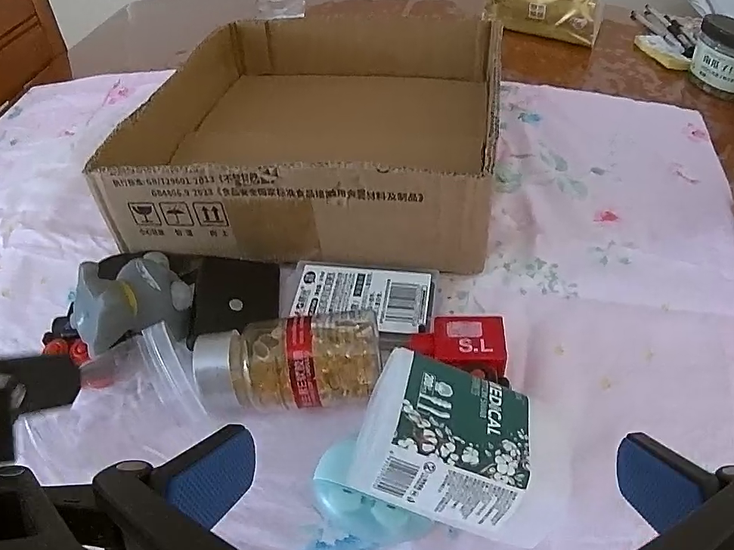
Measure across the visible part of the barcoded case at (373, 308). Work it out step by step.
Physical size ≈ 8.9 cm
Opposite edges: (286, 301), (433, 313)
Size in pixels = √((433 − 286)² + (313 − 301)²) = 147 px
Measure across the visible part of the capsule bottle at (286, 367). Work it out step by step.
Physical size ≈ 4.4 cm
Opposite edges: (283, 319), (290, 408)
Size in pixels = √((290 − 283)² + (408 − 319)²) = 89 px
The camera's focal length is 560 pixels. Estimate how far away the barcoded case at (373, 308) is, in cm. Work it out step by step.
Depth = focal length × physical size / size in pixels = 560 × 8.9 / 147 = 33.9 cm
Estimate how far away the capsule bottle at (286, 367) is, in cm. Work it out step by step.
Depth = focal length × physical size / size in pixels = 560 × 4.4 / 89 = 27.7 cm
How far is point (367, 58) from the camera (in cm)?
48.2
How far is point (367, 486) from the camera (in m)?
0.208
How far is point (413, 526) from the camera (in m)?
0.235
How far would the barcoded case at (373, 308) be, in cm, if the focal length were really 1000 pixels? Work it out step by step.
Depth = focal length × physical size / size in pixels = 1000 × 8.9 / 147 = 60.5 cm
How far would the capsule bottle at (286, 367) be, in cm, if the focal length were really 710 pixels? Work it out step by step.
Depth = focal length × physical size / size in pixels = 710 × 4.4 / 89 = 35.1 cm
